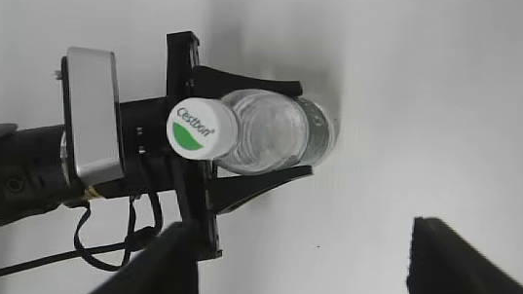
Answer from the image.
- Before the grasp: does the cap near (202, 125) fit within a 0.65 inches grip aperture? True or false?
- False.
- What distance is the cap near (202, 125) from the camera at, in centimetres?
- Approximately 24.3 centimetres.
